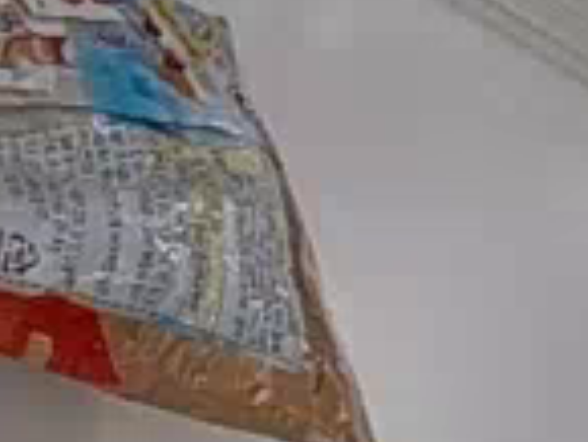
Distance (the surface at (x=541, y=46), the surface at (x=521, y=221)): 16 centimeters
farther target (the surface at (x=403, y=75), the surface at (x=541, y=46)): The surface at (x=541, y=46)
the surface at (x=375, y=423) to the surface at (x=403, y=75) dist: 21 centimeters
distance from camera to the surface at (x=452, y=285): 40 centimeters
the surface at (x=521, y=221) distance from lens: 46 centimeters
